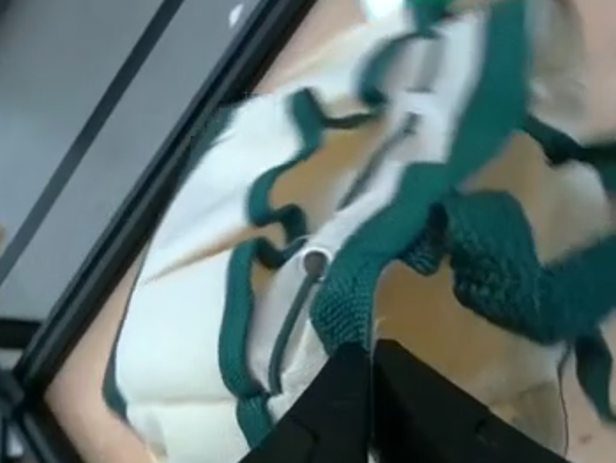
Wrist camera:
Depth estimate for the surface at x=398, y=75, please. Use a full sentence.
The surface at x=398, y=75 lies at roughly 0.167 m from the camera.

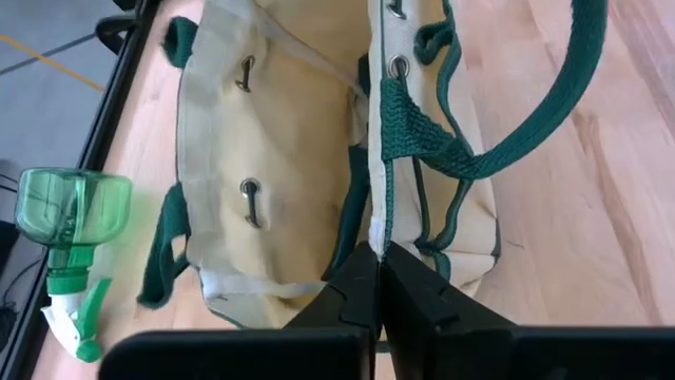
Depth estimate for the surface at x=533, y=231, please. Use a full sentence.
The surface at x=533, y=231 lies at roughly 0.210 m from the camera.

